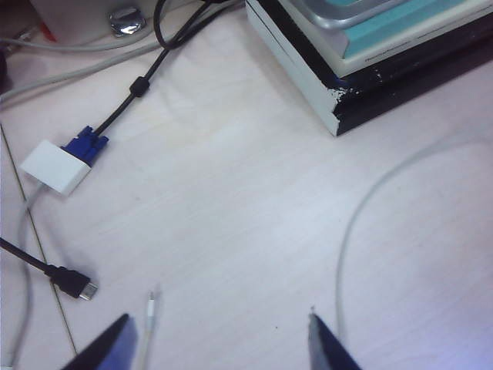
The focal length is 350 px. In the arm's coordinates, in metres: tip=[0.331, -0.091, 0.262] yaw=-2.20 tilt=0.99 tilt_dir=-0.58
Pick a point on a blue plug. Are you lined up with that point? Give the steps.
Blue plug: at (86, 146)
Going straight down, the gripper lands at: (256, 357)
Error right in the picture ≈ -0.182 m
Error up in the picture ≈ 0.196 m
Picture right, in the arm's axes = (cos(yaw), sin(yaw)) = (cos(-2.20), sin(-2.20)) = (-0.589, -0.808)
Picture up, in the arm's axes = (-sin(yaw), cos(yaw)) = (0.808, -0.589)
Move = error right × picture right + error up × picture up = -0.182 × (-0.589, -0.808) + 0.196 × (0.808, -0.589) = (0.266, 0.032) m
New position = tip + move = (0.331, -0.091) + (0.266, 0.032) = (0.597, -0.059) m
Distance to move = √(0.266² + 0.032²) = 0.268 m
Lined up (within 0.02 m)? 0.268 ≥ 0.02, so no
